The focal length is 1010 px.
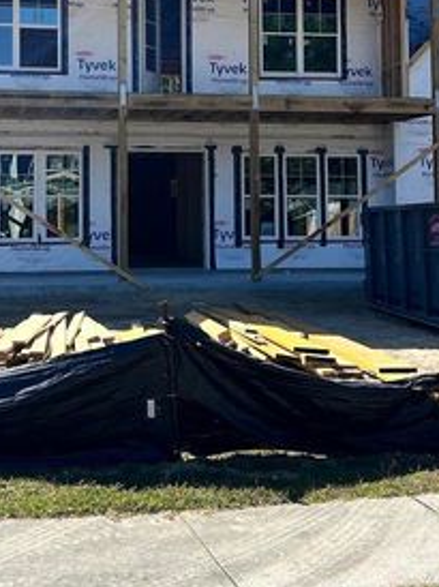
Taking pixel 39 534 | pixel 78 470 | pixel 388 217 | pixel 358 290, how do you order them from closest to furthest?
pixel 39 534 → pixel 78 470 → pixel 388 217 → pixel 358 290

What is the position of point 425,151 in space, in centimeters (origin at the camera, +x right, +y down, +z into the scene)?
(385, -268, 1906)

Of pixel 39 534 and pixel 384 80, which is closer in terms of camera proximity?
pixel 39 534

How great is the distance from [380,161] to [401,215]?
705 cm

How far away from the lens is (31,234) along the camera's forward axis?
19199mm

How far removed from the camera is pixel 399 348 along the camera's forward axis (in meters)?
12.4

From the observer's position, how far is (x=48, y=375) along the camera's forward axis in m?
6.70

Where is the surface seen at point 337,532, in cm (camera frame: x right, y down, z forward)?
(63, 127, 577)

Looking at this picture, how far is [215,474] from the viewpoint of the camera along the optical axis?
668 centimetres

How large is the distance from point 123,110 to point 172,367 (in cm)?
1048

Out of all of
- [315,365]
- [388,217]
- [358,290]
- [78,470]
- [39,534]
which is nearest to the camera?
[39,534]

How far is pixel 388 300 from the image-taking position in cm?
1540

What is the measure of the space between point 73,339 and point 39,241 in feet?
31.1

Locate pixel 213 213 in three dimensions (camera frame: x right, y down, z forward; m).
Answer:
(-0.13, -1.60, 20.13)

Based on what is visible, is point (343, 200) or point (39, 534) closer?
point (39, 534)

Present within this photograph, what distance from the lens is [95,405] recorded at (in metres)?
6.76

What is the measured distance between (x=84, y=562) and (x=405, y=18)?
1732cm

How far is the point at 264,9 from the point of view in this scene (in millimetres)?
20082

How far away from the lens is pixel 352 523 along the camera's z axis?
5927mm

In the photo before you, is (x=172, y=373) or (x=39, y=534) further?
(x=172, y=373)

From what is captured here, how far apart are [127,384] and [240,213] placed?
13.7 m

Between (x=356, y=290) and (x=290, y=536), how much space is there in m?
13.6

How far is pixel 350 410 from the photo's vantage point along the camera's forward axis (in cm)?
717
